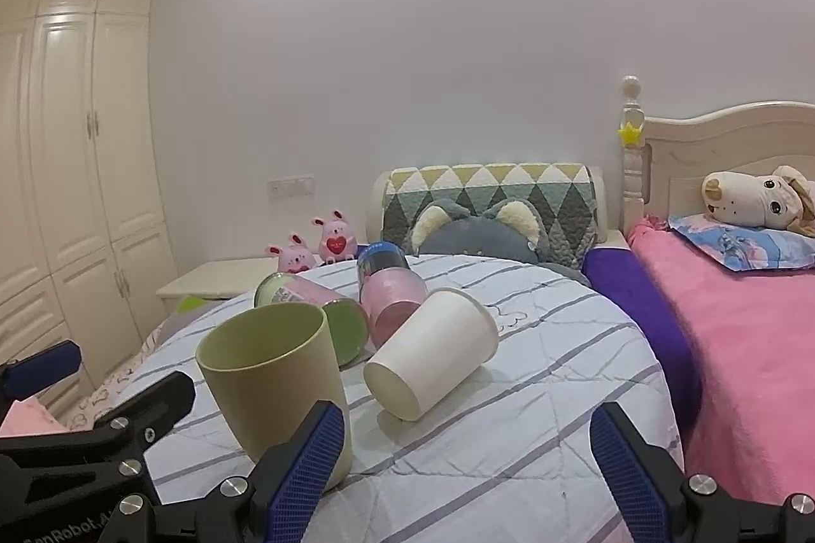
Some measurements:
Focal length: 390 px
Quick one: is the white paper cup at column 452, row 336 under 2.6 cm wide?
no
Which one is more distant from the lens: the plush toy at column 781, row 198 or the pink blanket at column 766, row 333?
plush toy
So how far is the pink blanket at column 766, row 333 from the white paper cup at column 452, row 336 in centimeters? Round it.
65
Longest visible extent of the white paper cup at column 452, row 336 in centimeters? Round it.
10
